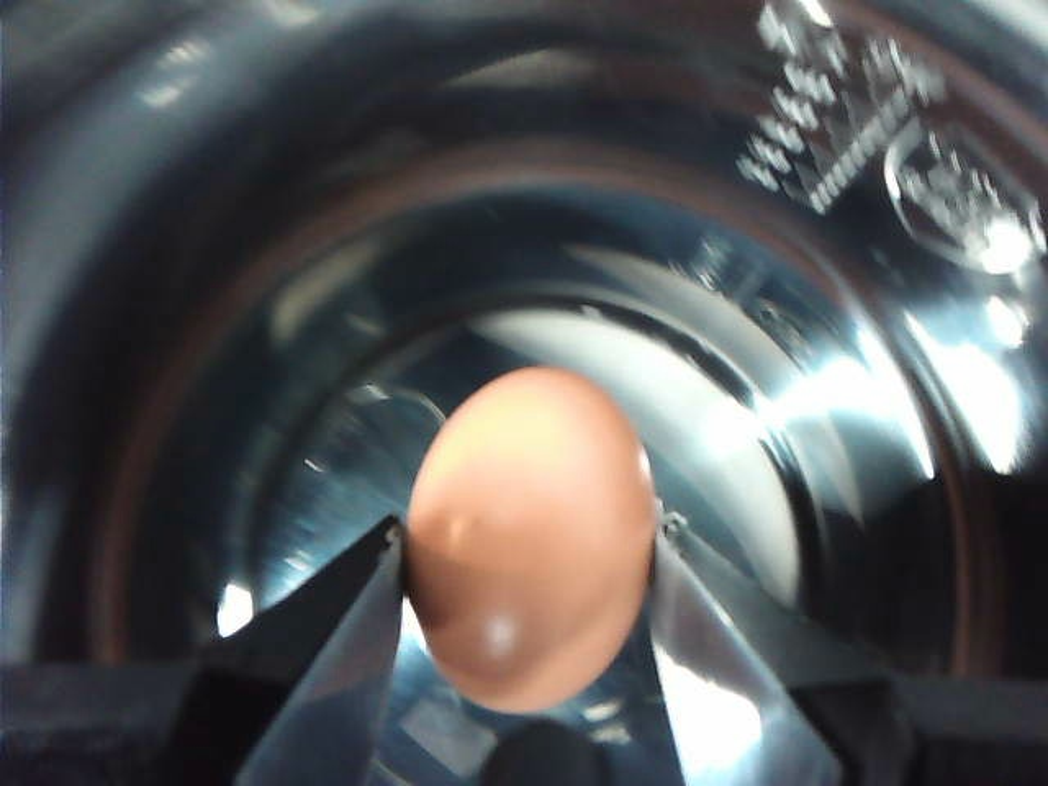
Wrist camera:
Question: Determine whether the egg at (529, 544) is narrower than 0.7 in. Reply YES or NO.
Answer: NO

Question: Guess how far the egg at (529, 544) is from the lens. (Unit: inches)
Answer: 4.3 in

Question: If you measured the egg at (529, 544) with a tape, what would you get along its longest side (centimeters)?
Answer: 5.6 cm

